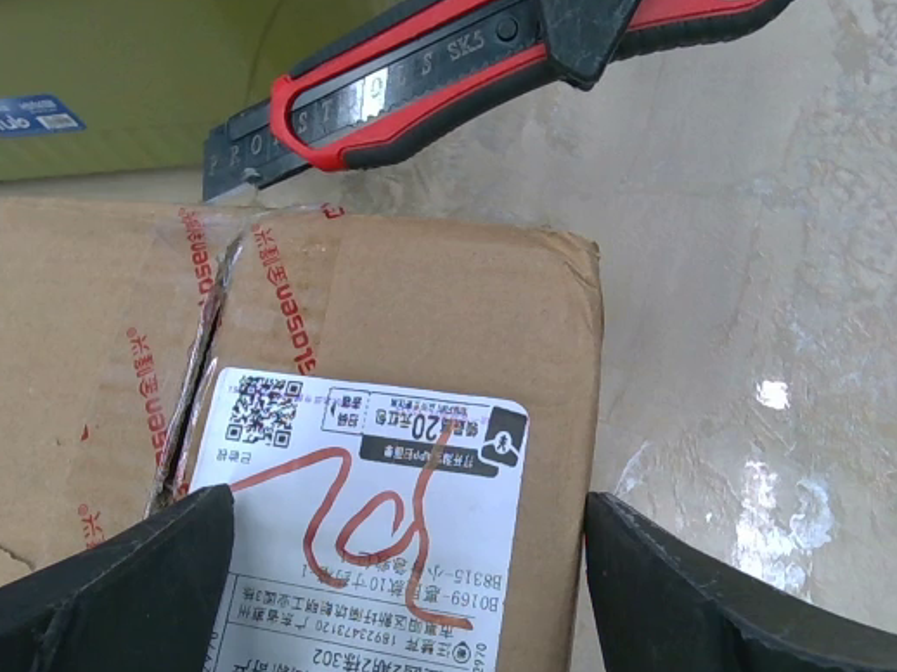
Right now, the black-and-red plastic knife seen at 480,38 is 0.113 m from the gripper tips.
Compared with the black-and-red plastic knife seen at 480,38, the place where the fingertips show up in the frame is lower.
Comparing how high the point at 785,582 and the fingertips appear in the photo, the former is lower.
